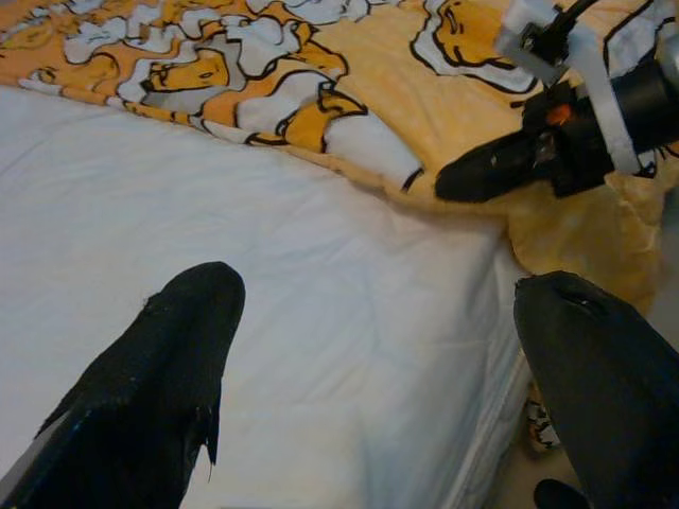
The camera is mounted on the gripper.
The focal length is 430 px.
[request] Depth estimate for the spot at (73, 269), please.
[reply] 39.8 cm
[request] So how far away from us is the spot at (259, 446) in this picture?
[reply] 26.6 cm
[request] Is the spot at (219, 330) more in the foreground than the spot at (143, 148)?
[reply] Yes
[request] The spot at (494, 258) further away than the spot at (556, 172)?
[reply] Yes
[request] What is the depth value of the spot at (451, 278)?
[reply] 31.8 cm
[request] Not the pixel distance, the real one: how far is the spot at (451, 278) from the spot at (73, 269)?
[reply] 33.7 cm
